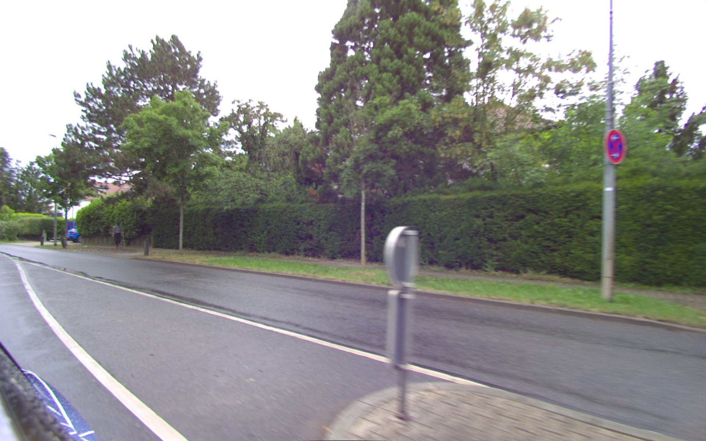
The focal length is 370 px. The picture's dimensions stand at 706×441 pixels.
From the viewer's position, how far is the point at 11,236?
39.7 metres

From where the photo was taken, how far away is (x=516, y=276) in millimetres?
9628

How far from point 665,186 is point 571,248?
222 centimetres

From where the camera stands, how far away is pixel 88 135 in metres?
20.3

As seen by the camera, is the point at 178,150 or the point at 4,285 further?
the point at 178,150

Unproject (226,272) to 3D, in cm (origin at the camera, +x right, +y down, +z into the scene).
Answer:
(-390, 167, 1182)

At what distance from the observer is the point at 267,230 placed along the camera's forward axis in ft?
52.7

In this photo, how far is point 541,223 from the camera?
9747 mm

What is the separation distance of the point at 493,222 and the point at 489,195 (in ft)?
2.51

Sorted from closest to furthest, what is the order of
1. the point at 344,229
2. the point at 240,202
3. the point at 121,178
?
1. the point at 344,229
2. the point at 240,202
3. the point at 121,178

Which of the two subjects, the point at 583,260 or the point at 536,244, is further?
the point at 536,244

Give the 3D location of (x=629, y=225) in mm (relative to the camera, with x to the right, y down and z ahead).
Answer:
(6308, 125, 8201)

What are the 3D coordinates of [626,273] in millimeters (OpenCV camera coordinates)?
(6268, 1184, 8259)

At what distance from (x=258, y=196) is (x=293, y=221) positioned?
3.11 m

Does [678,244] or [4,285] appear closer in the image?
[678,244]

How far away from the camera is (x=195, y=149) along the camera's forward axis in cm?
1448

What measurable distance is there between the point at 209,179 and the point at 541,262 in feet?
39.5

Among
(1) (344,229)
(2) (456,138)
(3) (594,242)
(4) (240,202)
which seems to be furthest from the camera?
(4) (240,202)

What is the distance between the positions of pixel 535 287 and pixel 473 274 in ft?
8.18

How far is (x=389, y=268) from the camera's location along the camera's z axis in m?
11.7

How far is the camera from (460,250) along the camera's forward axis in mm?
10652

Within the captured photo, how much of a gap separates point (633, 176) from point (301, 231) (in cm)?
1079

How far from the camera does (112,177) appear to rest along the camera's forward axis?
19.6m
